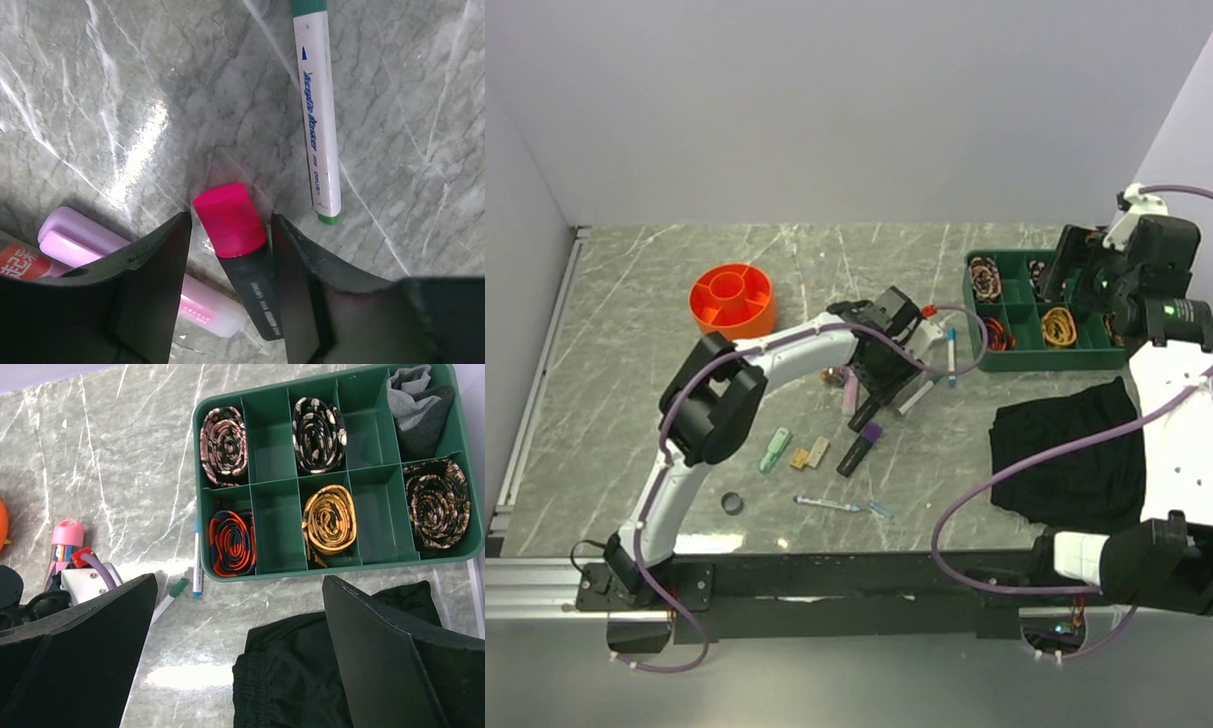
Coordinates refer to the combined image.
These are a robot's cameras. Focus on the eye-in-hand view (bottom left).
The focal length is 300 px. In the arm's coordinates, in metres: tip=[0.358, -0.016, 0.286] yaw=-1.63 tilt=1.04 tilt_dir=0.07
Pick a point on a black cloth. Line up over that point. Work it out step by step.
Black cloth: at (303, 668)
Where the gripper would land: (288, 586)
Offset right in the image ≈ 0.021 m
Offset up in the image ≈ -0.100 m
Image right, in the arm's axes = (cos(yaw), sin(yaw)) = (cos(-1.63), sin(-1.63)) = (-0.059, -0.998)
Image up, in the arm's axes = (-sin(yaw), cos(yaw)) = (0.998, -0.059)
Move = offset right × image right + offset up × image up = 0.021 × (-0.059, -0.998) + (-0.100) × (0.998, -0.059) = (-0.101, -0.015) m
New position = tip + move = (0.358, -0.016) + (-0.101, -0.015) = (0.257, -0.031) m
Length of the move = √((-0.101)² + (-0.015)²) = 0.102 m
Lined up already (within 0.02 m)? 0.102 ≥ 0.02, so no
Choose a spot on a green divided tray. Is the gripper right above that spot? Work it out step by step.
Green divided tray: at (198, 477)
Where the gripper would land: (288, 586)
Offset right in the image ≈ -0.101 m
Offset up in the image ≈ 0.131 m
Image right, in the arm's axes = (cos(yaw), sin(yaw)) = (cos(-1.63), sin(-1.63)) = (-0.059, -0.998)
Image up, in the arm's axes = (-sin(yaw), cos(yaw)) = (0.998, -0.059)
Move = offset right × image right + offset up × image up = -0.101 × (-0.059, -0.998) + 0.131 × (0.998, -0.059) = (0.137, 0.093) m
New position = tip + move = (0.358, -0.016) + (0.137, 0.093) = (0.495, 0.077) m
Length of the move = √(0.137² + 0.093²) = 0.166 m
Lined up (within 0.02 m)? 0.166 ≥ 0.02, so no
